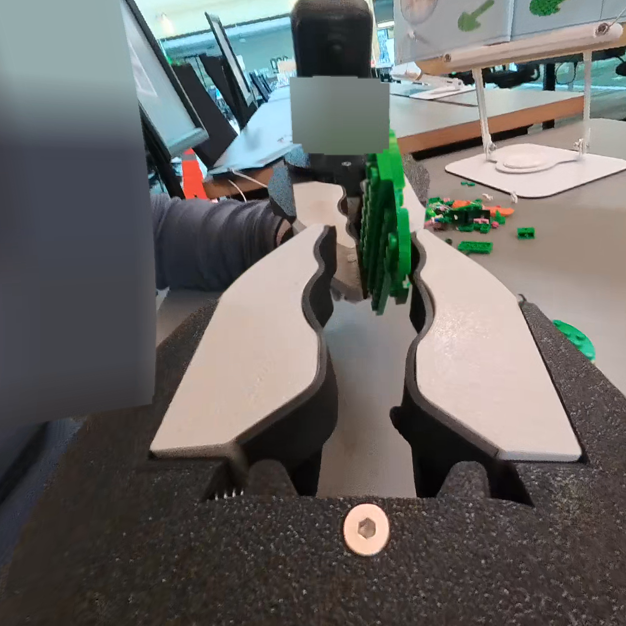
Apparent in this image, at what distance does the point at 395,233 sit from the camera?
0.11 metres

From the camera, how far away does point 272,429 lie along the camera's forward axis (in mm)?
70

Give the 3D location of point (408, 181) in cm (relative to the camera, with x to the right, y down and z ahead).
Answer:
(5.4, -7.3, 20.2)

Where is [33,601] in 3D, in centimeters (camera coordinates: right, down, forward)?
(-3.2, 3.3, 5.7)

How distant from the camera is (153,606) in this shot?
51 mm

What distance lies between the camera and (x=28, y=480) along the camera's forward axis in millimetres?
295

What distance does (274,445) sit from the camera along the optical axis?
71mm

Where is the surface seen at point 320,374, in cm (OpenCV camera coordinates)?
(0.2, 1.1, 7.7)

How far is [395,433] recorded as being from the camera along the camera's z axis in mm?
227

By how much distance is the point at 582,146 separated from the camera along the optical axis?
0.46 meters

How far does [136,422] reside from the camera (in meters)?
0.07

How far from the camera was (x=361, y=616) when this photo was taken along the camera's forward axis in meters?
0.05
